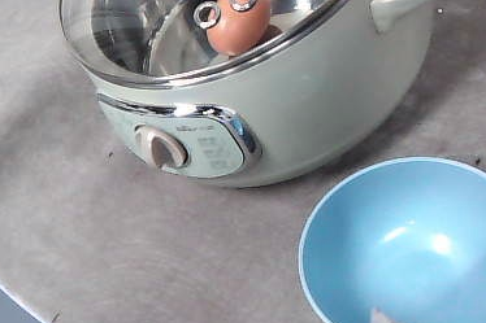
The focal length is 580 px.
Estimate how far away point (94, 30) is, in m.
0.425
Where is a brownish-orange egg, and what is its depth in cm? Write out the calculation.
Pixel: (242, 22)
Edge pixels: (220, 11), (266, 28)
Span in pixels = √((266 − 220)² + (28 − 11)²) = 49 px
Actual span ≈ 3.6 cm
Depth = focal length × actual span / span in pixels = 580 × 3.6 / 49 = 42.6 cm
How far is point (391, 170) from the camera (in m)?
0.348
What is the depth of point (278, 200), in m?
0.435
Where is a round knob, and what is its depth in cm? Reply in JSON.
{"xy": [161, 149], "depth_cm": 38.7}
